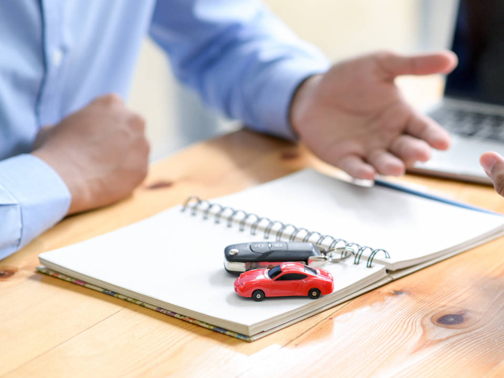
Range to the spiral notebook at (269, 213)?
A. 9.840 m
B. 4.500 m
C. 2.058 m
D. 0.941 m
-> D
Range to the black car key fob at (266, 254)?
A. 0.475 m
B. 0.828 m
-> B
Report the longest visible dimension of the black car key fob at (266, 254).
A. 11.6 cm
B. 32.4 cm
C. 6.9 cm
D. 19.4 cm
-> C
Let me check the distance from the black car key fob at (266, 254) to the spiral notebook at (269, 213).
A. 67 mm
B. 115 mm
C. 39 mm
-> B
